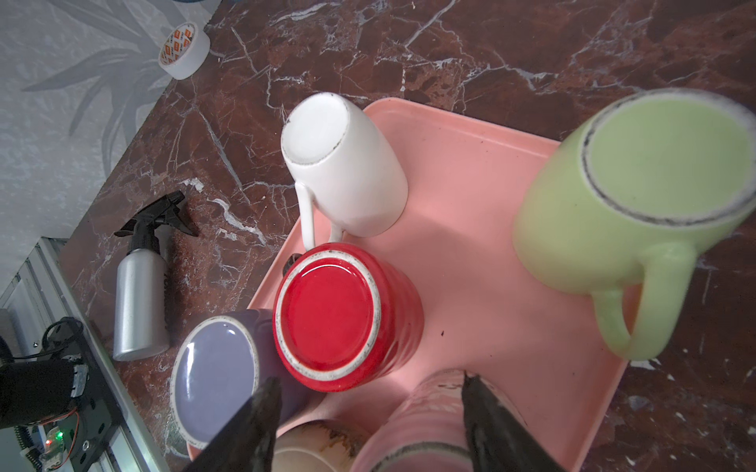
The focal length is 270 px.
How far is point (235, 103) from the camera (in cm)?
39.1
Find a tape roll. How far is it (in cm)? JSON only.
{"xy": [184, 50], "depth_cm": 46.7}
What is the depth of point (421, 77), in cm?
28.6
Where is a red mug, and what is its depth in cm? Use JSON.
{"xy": [327, 315], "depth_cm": 15.9}
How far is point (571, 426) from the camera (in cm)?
16.9
